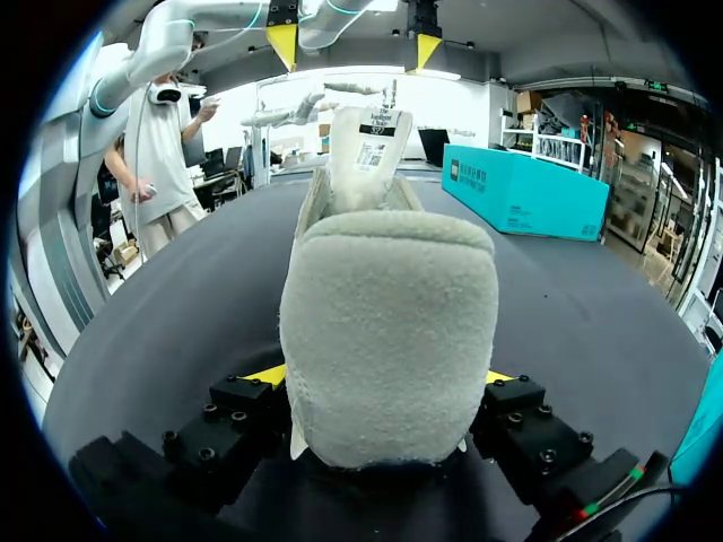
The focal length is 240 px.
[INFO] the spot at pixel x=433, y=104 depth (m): 3.41
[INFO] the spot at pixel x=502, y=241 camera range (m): 0.34
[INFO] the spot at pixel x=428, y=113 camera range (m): 3.49
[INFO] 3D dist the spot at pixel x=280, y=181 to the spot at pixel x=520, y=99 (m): 4.76
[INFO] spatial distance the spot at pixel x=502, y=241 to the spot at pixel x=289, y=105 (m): 1.86
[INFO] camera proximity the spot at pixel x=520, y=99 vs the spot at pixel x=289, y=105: spot at pixel x=289, y=105
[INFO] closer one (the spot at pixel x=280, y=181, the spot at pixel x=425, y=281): spot at pixel x=425, y=281
